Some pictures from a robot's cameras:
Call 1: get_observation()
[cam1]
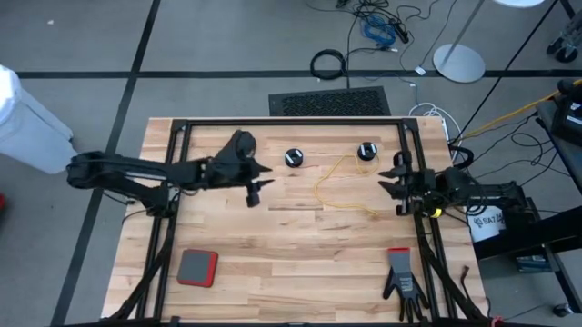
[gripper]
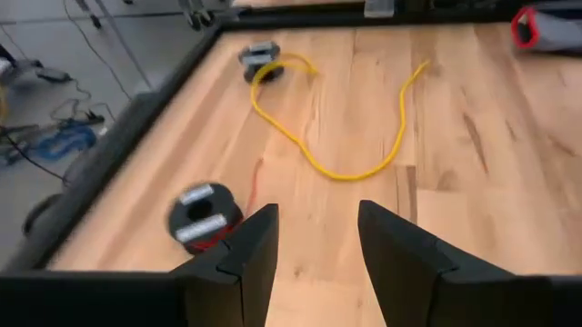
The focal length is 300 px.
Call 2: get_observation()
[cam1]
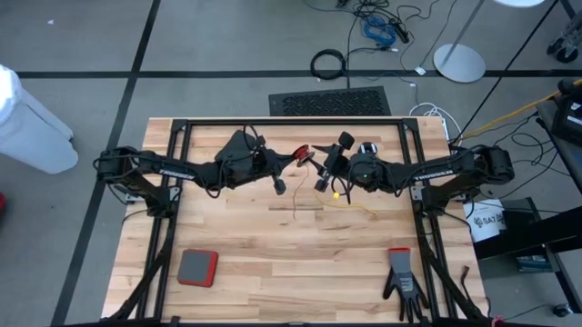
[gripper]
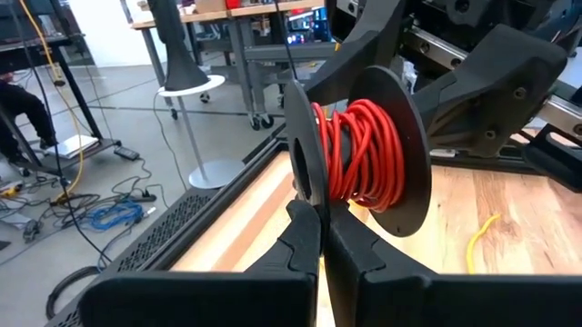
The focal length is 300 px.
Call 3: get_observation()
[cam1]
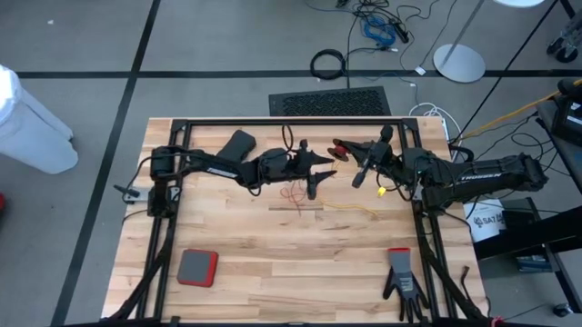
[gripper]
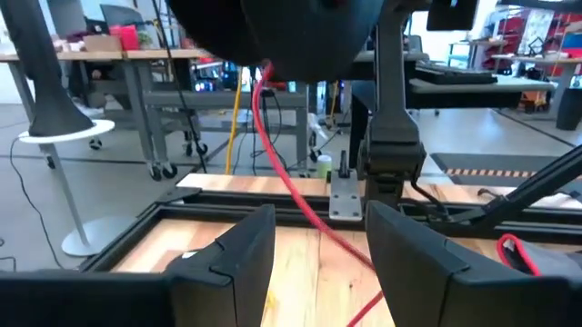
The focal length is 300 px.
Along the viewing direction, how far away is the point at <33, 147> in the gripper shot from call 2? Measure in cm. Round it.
248 cm
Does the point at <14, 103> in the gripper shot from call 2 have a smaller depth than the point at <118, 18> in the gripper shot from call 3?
Yes
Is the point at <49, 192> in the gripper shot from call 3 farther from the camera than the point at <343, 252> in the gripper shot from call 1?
Yes
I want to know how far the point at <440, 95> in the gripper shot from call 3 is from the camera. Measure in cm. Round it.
75 cm
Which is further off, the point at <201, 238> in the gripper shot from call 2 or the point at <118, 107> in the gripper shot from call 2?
The point at <118, 107> in the gripper shot from call 2
